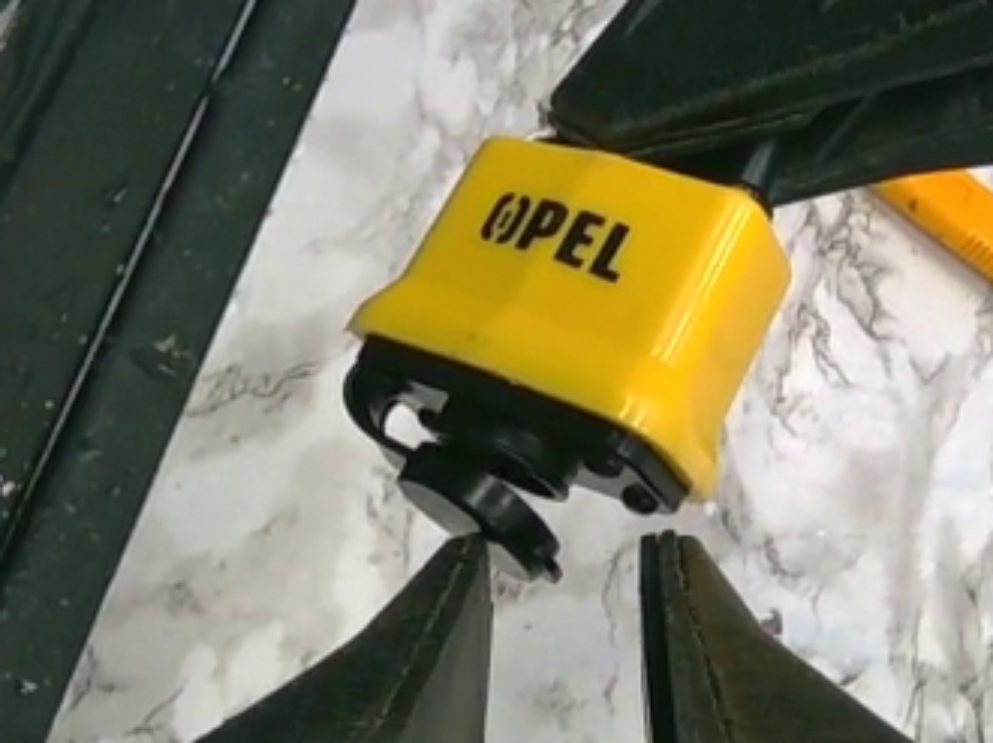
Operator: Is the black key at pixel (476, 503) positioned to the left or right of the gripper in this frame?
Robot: Left
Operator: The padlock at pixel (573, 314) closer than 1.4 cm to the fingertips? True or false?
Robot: False
